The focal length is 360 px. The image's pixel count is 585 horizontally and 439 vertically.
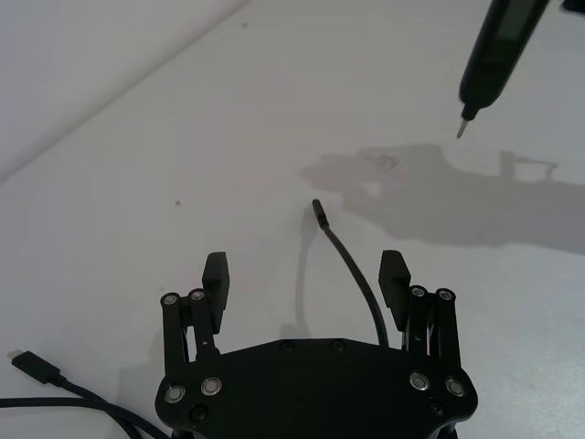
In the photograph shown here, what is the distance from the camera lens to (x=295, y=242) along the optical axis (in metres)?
0.297

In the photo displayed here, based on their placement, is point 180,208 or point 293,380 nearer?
point 293,380

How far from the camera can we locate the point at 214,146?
36.9 cm

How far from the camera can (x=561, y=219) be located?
28.2cm

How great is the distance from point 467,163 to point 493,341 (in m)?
0.158

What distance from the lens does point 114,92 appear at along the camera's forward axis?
0.449m

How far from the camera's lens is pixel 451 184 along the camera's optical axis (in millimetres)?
310

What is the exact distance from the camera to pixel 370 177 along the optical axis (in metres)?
0.323

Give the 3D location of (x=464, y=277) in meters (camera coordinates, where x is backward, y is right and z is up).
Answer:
(-0.264, 0.128, -0.042)

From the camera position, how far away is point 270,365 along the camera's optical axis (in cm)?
10.4

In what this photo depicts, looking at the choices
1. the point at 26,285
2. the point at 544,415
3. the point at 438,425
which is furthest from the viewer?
the point at 26,285

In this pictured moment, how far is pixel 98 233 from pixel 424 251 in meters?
0.291

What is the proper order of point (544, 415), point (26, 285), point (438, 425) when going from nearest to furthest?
1. point (438, 425)
2. point (544, 415)
3. point (26, 285)

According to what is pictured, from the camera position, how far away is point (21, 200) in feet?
1.202

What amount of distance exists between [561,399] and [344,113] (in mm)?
291

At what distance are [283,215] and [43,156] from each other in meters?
0.288

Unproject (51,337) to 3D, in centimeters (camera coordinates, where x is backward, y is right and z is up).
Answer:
(-28.5, -19.2, -9.3)

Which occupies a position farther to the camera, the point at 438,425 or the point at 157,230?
the point at 157,230

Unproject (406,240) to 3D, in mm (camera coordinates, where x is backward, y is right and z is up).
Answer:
(-285, 91, -16)

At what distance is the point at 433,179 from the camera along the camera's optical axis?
1.032 feet

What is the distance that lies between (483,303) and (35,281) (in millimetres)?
369

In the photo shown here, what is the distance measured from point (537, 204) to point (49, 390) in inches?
15.92

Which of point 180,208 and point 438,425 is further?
point 180,208
